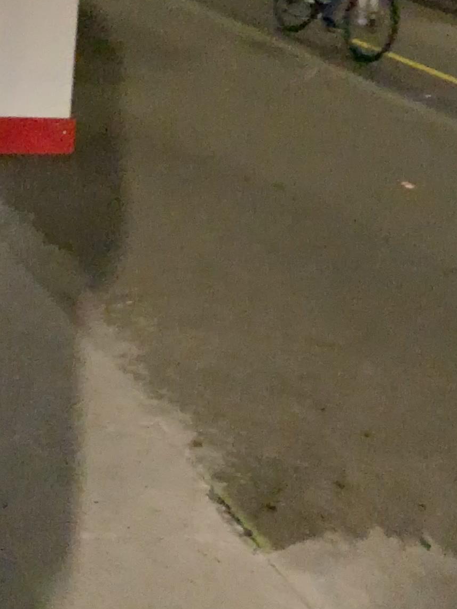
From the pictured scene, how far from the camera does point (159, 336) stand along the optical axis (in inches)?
89.8

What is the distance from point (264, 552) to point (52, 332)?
0.87 m

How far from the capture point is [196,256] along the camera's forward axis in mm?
2804

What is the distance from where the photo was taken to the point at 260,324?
2461 millimetres

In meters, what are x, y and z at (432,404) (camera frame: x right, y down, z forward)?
(0.54, 0.26, 2.23)

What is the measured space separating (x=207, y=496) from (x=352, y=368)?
2.42 ft

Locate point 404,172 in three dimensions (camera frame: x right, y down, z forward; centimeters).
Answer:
(89, -67, 423)

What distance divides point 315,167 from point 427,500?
2369 millimetres

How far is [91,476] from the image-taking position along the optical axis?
172 cm

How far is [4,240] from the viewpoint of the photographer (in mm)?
2652

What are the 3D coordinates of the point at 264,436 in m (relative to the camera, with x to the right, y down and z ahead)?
(0.08, 0.30, 1.96)

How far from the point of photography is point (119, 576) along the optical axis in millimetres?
1498

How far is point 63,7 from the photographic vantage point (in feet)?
10.5

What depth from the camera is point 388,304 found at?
2760 millimetres

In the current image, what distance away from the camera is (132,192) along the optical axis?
3241mm

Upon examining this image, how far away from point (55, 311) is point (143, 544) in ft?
2.89
